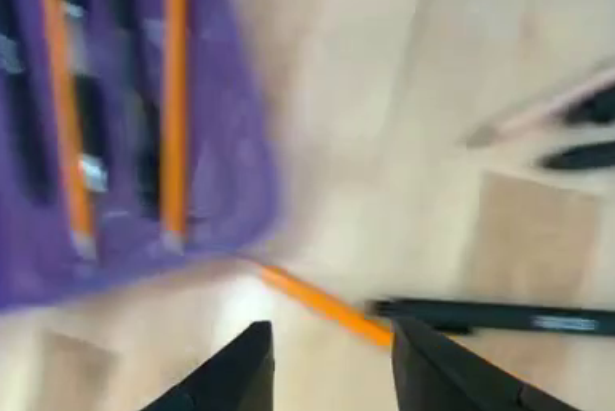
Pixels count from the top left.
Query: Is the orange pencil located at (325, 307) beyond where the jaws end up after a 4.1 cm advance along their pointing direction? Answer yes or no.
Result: yes
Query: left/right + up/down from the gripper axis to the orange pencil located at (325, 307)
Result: right by 0.3 cm, down by 3.7 cm
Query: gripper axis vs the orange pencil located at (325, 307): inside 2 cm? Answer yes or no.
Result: no
